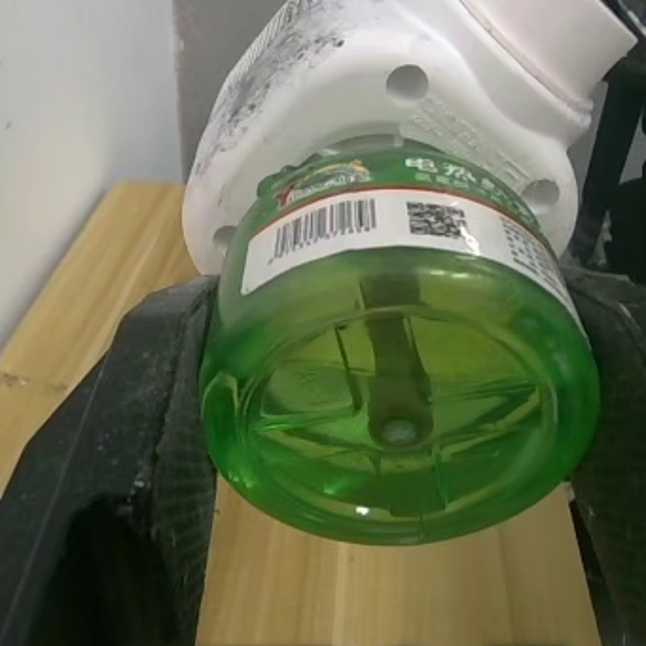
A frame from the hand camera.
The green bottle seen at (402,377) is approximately 4 cm in width.
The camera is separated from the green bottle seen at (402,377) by 8 cm.
